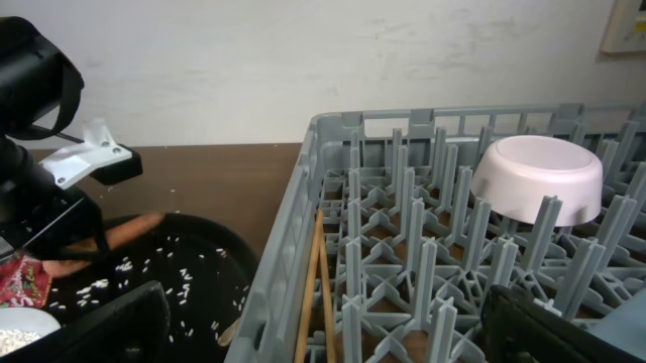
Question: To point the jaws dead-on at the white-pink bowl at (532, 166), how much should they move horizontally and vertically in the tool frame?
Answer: right 7.7 in; down 1.7 in

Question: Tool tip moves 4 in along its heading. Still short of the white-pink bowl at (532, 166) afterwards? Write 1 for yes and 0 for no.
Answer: 1

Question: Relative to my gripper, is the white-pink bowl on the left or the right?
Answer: right

